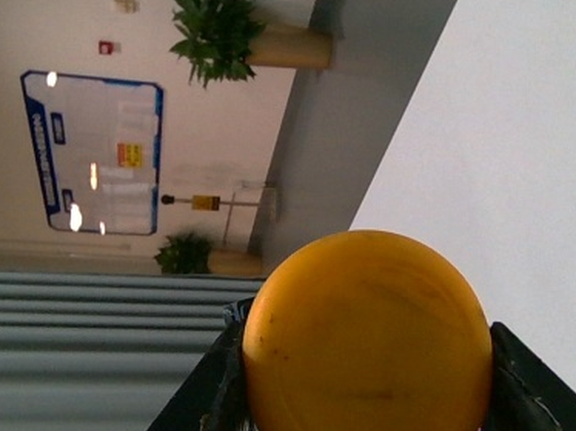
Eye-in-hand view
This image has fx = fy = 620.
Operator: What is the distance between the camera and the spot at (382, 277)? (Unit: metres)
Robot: about 0.088 metres
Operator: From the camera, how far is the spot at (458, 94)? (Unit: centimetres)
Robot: about 53.9 centimetres
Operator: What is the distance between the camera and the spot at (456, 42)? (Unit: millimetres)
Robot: about 546 millimetres
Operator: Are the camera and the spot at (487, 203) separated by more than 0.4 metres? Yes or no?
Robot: yes
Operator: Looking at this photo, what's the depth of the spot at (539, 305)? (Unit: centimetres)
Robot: about 40.8 centimetres
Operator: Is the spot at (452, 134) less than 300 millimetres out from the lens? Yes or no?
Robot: no
